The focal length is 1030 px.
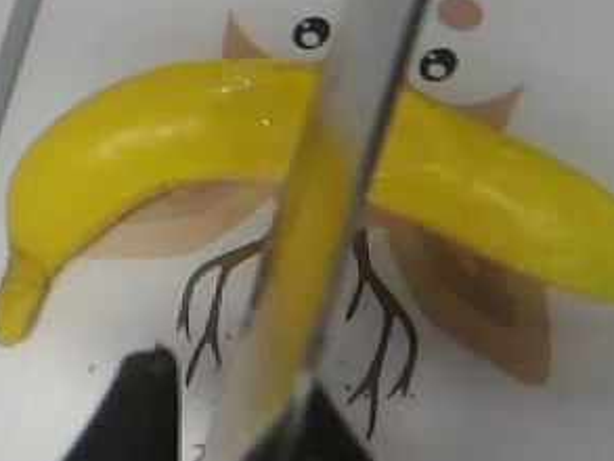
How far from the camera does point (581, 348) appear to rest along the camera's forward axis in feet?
1.000

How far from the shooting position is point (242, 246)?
11.86 inches

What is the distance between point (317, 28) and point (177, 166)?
0.067m

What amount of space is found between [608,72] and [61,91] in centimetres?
16.2

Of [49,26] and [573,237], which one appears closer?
[573,237]

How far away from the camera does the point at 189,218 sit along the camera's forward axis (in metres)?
0.301

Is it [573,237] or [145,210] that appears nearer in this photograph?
[573,237]

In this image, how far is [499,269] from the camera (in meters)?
0.305

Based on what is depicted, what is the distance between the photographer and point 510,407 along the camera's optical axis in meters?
0.303

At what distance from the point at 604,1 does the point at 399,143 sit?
88 mm

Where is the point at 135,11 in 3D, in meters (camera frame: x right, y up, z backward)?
(-0.052, 0.067, -0.306)

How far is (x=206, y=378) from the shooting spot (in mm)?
299

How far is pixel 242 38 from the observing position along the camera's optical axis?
30.7 centimetres

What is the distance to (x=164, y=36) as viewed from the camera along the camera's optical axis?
306 mm

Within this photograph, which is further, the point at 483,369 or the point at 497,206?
the point at 483,369

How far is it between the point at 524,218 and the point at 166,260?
0.101 meters

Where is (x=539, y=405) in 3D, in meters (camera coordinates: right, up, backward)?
(0.064, -0.049, -0.303)

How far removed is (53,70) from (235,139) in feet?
0.235

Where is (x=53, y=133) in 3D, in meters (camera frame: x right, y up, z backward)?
(-0.069, 0.027, -0.275)

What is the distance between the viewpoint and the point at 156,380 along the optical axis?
0.110 meters

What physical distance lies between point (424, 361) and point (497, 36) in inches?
3.85
